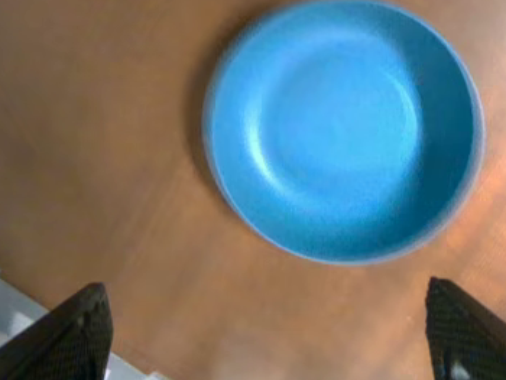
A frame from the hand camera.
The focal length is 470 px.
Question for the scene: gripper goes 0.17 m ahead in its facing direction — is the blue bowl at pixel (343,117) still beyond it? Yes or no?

Yes.

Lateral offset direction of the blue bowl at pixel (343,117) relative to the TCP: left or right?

Right.

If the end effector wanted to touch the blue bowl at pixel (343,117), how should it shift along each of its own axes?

Right 0.070 m; down 0.078 m; forward 0.294 m.

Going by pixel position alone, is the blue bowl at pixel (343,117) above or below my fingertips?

Above.

